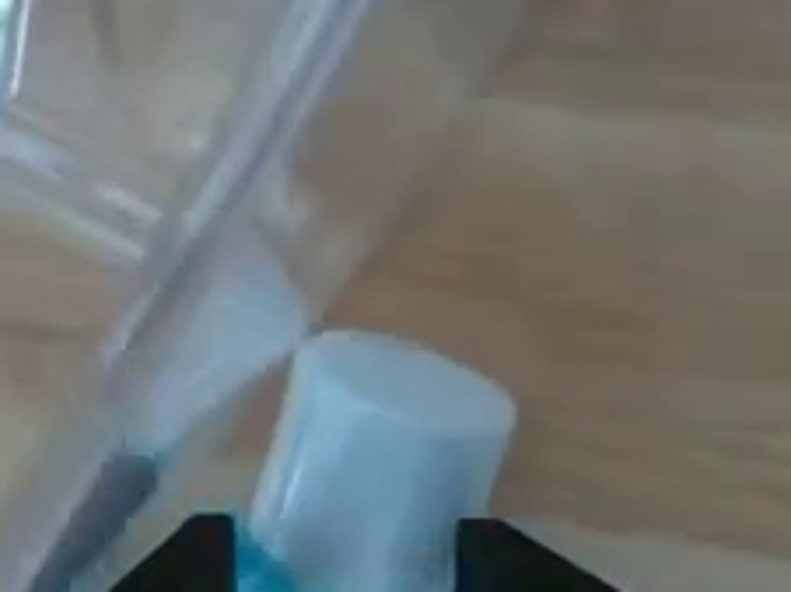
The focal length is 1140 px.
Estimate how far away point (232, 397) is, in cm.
13.4
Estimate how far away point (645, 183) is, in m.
0.113
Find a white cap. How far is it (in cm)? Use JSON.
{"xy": [397, 422], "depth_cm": 12.0}
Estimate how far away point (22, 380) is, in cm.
14.2
